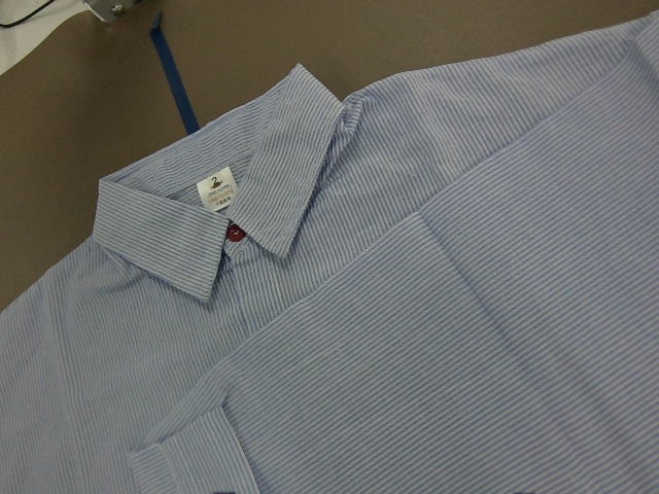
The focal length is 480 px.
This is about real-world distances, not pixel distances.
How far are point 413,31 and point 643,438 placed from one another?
253 mm

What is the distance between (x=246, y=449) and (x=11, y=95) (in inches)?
13.70

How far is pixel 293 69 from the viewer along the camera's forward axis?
305mm

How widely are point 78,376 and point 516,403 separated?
0.270 m

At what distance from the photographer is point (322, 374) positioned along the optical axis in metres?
0.263

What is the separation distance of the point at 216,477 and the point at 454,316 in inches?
6.28

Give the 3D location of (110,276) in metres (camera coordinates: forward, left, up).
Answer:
(0.319, 0.148, -0.021)

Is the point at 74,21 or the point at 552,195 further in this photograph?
the point at 74,21

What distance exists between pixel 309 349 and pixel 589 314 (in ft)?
0.476

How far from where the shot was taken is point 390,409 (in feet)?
0.812

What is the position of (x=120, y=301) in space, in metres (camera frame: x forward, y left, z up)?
(0.319, 0.141, -0.037)

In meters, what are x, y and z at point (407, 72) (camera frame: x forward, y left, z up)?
(0.291, -0.047, 0.106)

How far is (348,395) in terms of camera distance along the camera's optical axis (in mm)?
256

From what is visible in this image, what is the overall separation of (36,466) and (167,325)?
0.419 ft

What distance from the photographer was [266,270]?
0.291 metres

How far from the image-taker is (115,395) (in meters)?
0.301

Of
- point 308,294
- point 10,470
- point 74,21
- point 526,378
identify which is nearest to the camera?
point 526,378

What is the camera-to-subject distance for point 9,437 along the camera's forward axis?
0.320 m

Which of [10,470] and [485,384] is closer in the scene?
[485,384]

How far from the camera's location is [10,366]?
33.1cm

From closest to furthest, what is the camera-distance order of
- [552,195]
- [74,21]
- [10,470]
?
[552,195] < [10,470] < [74,21]

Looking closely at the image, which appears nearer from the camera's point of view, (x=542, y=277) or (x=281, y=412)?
(x=542, y=277)

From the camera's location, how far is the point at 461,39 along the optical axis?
288 millimetres
